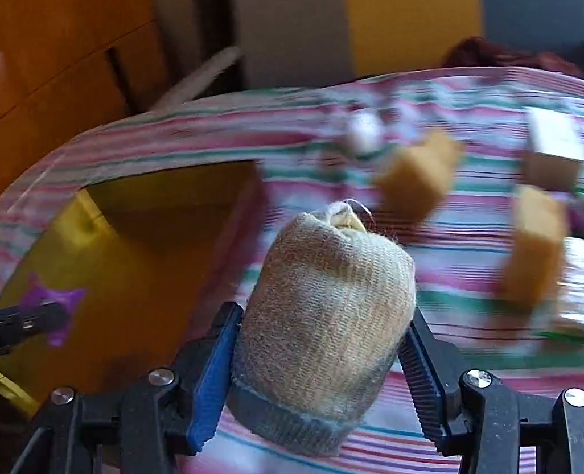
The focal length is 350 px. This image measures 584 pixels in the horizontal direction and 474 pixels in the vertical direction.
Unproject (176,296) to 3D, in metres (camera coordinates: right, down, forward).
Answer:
(-0.103, 0.053, 0.297)

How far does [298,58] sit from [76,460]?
3.578ft

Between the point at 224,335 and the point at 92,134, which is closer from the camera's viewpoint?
the point at 224,335

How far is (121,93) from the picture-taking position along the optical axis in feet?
3.778

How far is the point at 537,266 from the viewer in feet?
0.579

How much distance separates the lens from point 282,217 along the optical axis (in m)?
0.327

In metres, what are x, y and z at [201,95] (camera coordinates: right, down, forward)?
(-0.259, -0.391, 0.904)

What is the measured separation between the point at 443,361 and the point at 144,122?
0.717 m

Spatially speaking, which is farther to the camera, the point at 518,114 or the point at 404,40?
the point at 404,40

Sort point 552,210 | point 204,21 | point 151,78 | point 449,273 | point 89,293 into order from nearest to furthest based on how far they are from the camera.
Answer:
point 552,210 < point 449,273 < point 89,293 < point 204,21 < point 151,78

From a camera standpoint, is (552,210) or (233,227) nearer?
(552,210)

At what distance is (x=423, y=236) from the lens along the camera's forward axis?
0.889ft

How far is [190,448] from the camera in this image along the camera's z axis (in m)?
0.068

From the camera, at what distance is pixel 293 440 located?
3.63 inches

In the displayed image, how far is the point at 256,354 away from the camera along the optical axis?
0.098 m

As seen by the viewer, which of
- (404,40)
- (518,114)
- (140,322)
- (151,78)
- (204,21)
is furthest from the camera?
(151,78)

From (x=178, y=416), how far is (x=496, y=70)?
0.591 meters

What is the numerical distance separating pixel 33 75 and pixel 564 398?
1251mm

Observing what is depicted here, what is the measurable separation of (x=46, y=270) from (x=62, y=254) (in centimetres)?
3.4

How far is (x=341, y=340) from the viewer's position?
92 mm

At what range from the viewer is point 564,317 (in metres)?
0.168

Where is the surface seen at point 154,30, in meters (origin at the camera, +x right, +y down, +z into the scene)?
(-0.610, -0.871, 1.231)

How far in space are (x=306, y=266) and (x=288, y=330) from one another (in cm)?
2.0
